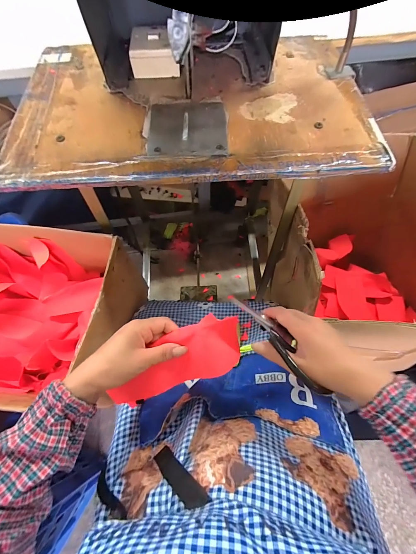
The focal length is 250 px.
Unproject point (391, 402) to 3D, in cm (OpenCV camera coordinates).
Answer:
(18.9, 12.9, 26.2)

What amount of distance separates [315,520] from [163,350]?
24.0 cm

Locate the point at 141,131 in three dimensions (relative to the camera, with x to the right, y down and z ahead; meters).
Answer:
(-0.112, -0.244, 0.424)

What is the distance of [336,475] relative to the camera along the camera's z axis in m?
0.329

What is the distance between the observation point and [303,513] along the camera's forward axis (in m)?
0.265

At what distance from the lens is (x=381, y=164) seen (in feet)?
1.253

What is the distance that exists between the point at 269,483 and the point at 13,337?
23.85 inches

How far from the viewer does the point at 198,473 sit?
30.0 cm

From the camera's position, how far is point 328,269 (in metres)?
0.872

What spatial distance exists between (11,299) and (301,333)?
667 mm

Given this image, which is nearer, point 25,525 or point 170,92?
point 25,525

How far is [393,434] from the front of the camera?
0.840ft

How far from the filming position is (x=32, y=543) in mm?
276

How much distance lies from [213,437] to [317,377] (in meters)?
0.173

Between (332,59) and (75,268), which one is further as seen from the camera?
(75,268)

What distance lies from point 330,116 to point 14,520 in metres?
0.683

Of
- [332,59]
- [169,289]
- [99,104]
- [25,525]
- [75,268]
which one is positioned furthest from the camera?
[169,289]

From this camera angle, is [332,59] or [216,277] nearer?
[332,59]

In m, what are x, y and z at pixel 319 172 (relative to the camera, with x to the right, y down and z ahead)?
(0.168, -0.159, 0.384)

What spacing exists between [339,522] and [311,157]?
0.458m

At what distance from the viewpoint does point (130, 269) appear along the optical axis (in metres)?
0.593

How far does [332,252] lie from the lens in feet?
2.975

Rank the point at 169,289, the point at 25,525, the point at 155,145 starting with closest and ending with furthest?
the point at 25,525 < the point at 155,145 < the point at 169,289
